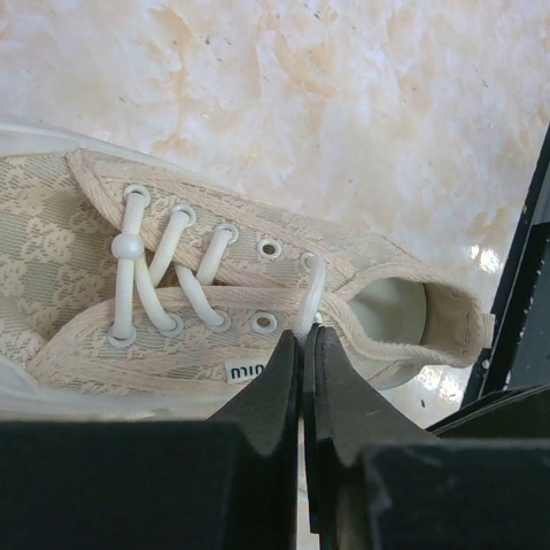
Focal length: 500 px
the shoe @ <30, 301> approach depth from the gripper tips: 0.9 cm.
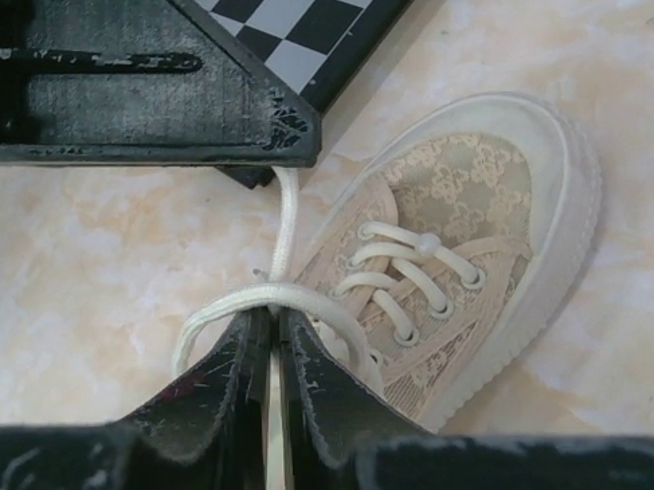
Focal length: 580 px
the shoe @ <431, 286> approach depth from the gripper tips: 4.0 cm.
